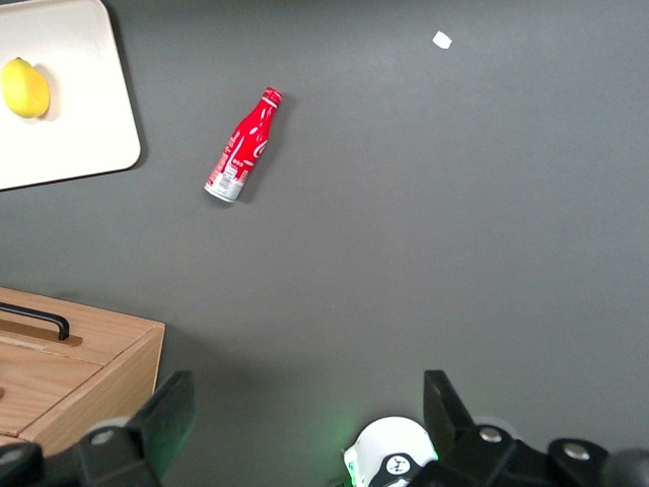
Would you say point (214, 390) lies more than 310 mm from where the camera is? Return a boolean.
True
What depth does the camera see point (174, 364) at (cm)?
71.1 cm.
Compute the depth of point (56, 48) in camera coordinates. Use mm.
612 mm.
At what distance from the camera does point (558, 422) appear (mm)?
754 mm.
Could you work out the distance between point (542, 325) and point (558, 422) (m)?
0.208 m.
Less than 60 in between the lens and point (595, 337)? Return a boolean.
True
